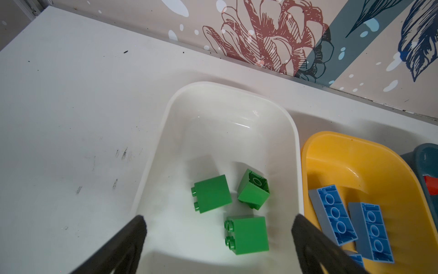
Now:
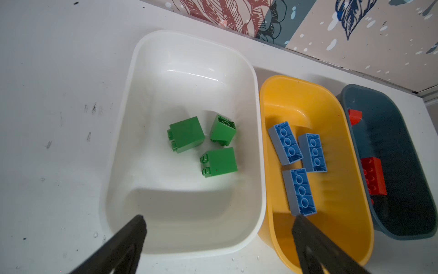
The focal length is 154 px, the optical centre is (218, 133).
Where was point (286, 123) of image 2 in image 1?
[333, 187]
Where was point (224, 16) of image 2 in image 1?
[262, 56]
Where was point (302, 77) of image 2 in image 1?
[352, 123]
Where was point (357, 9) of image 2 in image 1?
[430, 49]
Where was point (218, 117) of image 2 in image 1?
[249, 173]
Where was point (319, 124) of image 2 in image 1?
[379, 191]
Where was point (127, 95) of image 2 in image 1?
[153, 154]
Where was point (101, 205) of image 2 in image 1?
out of view
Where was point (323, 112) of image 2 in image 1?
[386, 177]
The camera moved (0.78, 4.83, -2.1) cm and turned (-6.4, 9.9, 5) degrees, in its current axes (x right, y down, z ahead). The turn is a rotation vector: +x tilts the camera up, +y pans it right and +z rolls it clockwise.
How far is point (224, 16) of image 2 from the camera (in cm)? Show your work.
In image 1: (262, 56)
Lens distortion: small, but non-square pixels can throw off triangulation
Estimated depth ≈ 34.3 cm
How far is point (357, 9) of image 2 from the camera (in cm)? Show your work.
In image 1: (430, 49)
Lens distortion: small, but non-square pixels can throw off triangulation
Estimated depth ≈ 32.9 cm
